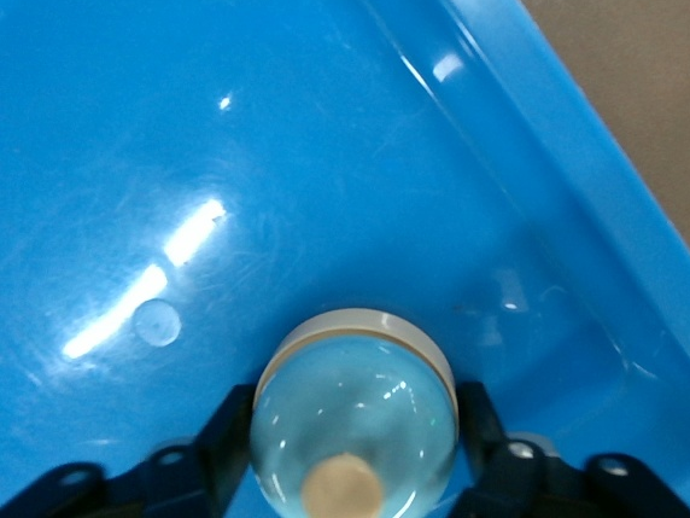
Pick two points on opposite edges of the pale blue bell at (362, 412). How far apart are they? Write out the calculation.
True size ≈ 5.4 cm
Edge pixels: (252, 412), (458, 412)
Size in the image = 458 - 252 = 206 px
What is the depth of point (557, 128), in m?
0.108
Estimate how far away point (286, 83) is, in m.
0.135
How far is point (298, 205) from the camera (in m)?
0.141
